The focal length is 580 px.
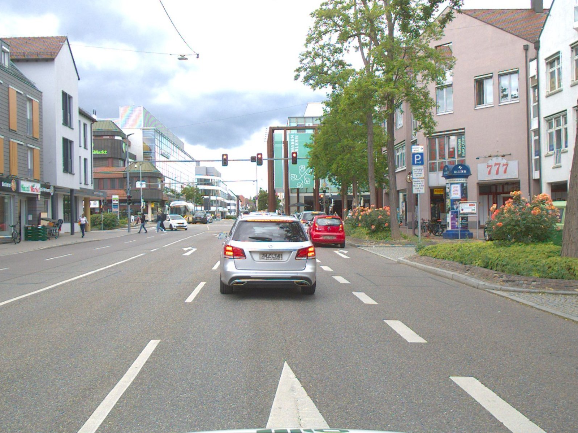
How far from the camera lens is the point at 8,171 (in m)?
31.3

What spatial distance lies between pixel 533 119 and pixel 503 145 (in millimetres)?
2734

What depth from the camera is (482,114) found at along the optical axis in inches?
1697

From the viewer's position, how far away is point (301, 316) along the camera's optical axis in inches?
342

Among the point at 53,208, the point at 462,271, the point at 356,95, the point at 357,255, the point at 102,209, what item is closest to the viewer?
the point at 462,271

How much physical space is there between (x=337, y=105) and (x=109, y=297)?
25010mm

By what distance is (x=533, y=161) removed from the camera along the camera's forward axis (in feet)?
132

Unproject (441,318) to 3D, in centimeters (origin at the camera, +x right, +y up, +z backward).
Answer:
(225, -145, -871)

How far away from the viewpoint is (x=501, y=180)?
4300 cm

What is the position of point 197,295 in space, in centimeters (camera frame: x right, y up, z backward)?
(-170, -140, -1081)

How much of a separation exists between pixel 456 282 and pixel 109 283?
25.3 ft

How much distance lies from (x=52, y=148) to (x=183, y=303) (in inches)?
1310

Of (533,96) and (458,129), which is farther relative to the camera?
(458,129)

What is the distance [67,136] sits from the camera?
41468 mm

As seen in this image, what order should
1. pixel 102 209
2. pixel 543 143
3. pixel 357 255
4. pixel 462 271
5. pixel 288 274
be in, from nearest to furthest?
1. pixel 288 274
2. pixel 462 271
3. pixel 357 255
4. pixel 543 143
5. pixel 102 209

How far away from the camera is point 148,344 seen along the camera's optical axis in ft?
22.0

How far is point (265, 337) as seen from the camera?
24.1 ft

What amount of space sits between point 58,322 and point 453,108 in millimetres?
41049

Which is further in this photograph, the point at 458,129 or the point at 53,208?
the point at 458,129

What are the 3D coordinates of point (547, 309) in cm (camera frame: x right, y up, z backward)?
(426, -146, -976)

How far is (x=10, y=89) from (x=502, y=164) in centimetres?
3237

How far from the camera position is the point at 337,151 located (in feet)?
146

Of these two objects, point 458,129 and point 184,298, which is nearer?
point 184,298
